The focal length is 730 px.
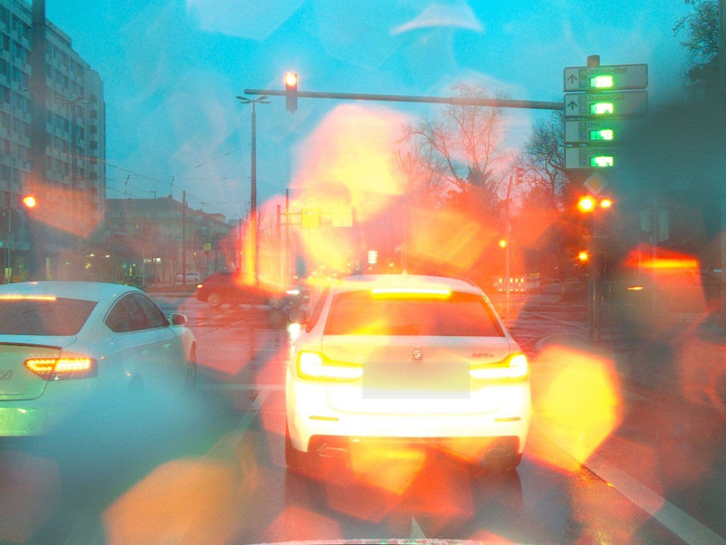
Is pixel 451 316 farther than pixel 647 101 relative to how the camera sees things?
No

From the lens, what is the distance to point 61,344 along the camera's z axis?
5.17 m

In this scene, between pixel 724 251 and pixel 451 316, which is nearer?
pixel 451 316

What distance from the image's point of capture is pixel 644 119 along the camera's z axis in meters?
16.1

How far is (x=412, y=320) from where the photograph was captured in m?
4.92

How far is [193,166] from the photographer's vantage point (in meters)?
48.0

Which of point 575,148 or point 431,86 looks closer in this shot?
point 431,86

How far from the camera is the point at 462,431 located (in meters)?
4.84

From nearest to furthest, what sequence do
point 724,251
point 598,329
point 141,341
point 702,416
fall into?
1. point 598,329
2. point 141,341
3. point 702,416
4. point 724,251

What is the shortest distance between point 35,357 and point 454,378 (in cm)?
289

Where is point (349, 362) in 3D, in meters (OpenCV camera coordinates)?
(-0.09, 0.57, 4.92)

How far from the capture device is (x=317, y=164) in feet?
226

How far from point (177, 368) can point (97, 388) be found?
230 centimetres

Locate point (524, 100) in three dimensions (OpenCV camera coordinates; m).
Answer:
(3.64, -3.71, 16.53)

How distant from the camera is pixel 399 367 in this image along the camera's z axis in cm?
491

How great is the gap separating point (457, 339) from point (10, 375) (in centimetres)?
305

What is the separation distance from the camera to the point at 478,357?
492 centimetres

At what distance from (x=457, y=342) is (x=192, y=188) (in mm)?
44936

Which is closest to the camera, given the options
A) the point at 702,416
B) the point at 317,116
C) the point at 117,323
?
the point at 117,323

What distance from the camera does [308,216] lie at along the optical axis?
69.2 metres

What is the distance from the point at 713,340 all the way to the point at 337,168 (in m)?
55.2

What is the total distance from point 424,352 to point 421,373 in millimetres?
132

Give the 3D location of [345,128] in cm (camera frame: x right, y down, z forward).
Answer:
(-167, -1279, 6845)
